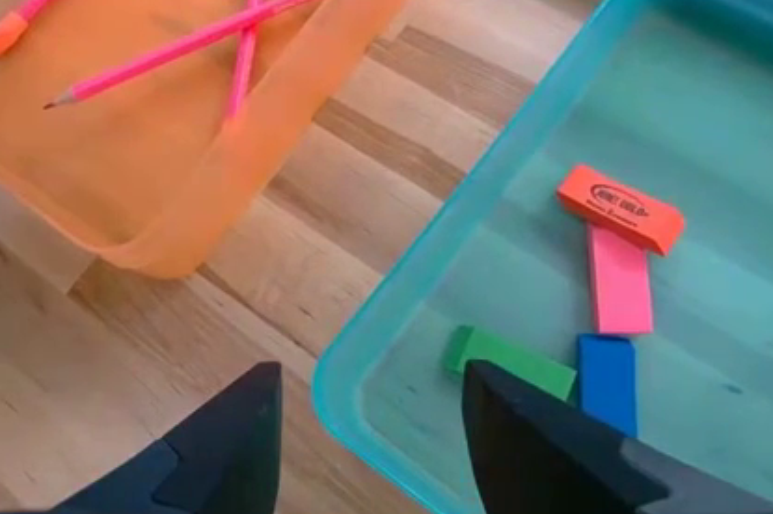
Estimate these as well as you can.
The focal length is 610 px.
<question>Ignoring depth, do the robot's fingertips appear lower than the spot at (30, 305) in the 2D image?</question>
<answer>Yes</answer>
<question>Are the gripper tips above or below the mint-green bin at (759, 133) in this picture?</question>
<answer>Below</answer>
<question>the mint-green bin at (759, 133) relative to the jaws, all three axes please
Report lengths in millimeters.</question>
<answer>Right 182 millimeters / up 25 millimeters / forward 176 millimeters</answer>
